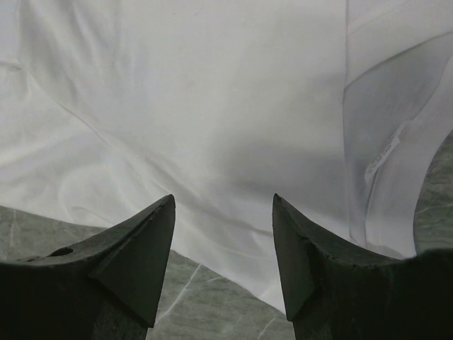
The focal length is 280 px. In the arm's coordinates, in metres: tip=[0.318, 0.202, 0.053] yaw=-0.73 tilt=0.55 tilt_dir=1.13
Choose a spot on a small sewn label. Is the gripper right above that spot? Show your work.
Small sewn label: at (393, 141)
Where the gripper would land: (235, 176)
Offset right in the picture ≈ 0.094 m
Offset up in the picture ≈ 0.027 m
Picture right, in the arm's axes = (cos(yaw), sin(yaw)) = (cos(-0.73), sin(-0.73)) = (0.745, -0.667)
Picture up, in the arm's axes = (-sin(yaw), cos(yaw)) = (0.667, 0.745)
Move = offset right * picture right + offset up * picture up = 0.094 * (0.745, -0.667) + 0.027 * (0.667, 0.745) = (0.088, -0.043) m
New position = tip + move = (0.318, 0.202) + (0.088, -0.043) = (0.406, 0.159) m
Length of the move = sqrt(0.088^2 + (-0.043)^2) = 0.098 m
Lined up (within 0.02 m)? 0.098 >= 0.02, so no
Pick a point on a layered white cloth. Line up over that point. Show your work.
Layered white cloth: at (136, 102)
Where the gripper would land: (235, 176)
Offset right in the picture ≈ -0.064 m
Offset up in the picture ≈ 0.047 m
Picture right, in the arm's axes = (cos(yaw), sin(yaw)) = (cos(-0.73), sin(-0.73)) = (0.745, -0.667)
Picture up, in the arm's axes = (-sin(yaw), cos(yaw)) = (0.667, 0.745)
Move = offset right * picture right + offset up * picture up = -0.064 * (0.745, -0.667) + 0.047 * (0.667, 0.745) = (-0.016, 0.078) m
New position = tip + move = (0.318, 0.202) + (-0.016, 0.078) = (0.302, 0.280) m
Length of the move = sqrt((-0.016)^2 + 0.078^2) = 0.080 m
Lined up to begin with (within 0.02 m)? 0.080 >= 0.02, so no
